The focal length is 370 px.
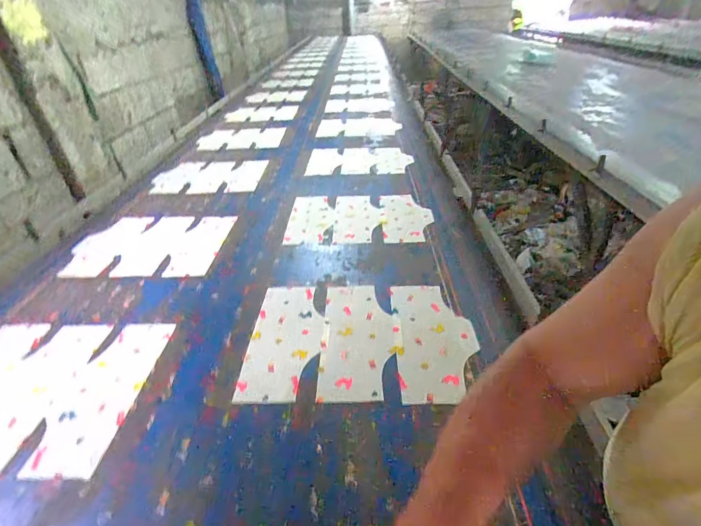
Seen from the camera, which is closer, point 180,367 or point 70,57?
point 180,367

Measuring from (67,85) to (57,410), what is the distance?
6.064 ft

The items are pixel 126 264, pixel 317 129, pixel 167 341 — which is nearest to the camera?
pixel 167 341

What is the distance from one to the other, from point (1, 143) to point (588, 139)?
265.3 centimetres

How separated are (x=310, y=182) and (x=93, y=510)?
116.1 centimetres

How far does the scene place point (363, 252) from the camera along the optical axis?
0.997 m

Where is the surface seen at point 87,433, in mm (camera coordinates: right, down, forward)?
(-423, 274, 597)

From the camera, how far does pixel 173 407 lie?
24.77 inches

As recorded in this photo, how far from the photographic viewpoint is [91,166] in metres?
1.892

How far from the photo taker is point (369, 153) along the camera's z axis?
1707 mm

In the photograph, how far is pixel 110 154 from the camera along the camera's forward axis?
2.065m

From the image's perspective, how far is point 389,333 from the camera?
2.420 ft

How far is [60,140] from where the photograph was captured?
1.787 meters

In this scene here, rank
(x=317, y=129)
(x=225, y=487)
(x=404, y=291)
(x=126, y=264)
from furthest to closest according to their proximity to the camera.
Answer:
(x=317, y=129), (x=126, y=264), (x=404, y=291), (x=225, y=487)

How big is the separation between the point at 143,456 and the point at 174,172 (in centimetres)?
123.6

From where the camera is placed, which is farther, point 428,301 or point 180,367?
point 428,301

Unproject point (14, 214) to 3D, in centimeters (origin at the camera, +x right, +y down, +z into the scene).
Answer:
(-136.9, -19.9, 151.3)

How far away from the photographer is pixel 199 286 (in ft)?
3.007

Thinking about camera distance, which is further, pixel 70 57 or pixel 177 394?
pixel 70 57

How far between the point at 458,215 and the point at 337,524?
92.1 centimetres

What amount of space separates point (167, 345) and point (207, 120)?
68.28 inches

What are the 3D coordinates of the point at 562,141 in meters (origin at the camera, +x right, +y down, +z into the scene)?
(1.033, -0.594, 1.805)

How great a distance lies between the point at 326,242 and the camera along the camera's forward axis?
3.428 feet
